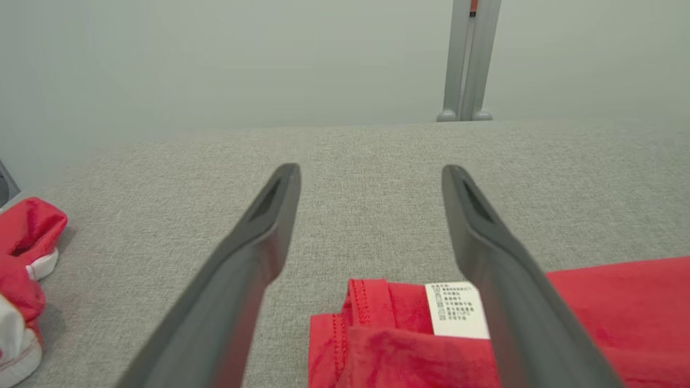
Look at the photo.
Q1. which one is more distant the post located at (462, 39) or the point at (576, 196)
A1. The post located at (462, 39)

